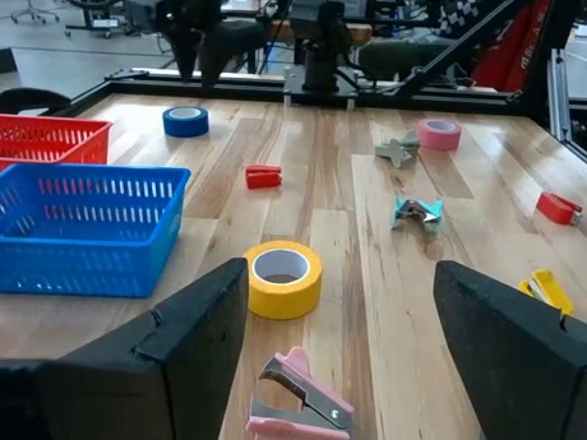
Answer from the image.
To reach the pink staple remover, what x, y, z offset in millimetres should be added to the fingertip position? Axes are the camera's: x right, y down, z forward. (-2, 91, 110)
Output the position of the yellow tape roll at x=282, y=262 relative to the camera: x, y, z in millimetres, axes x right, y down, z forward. (-19, 37, 320)
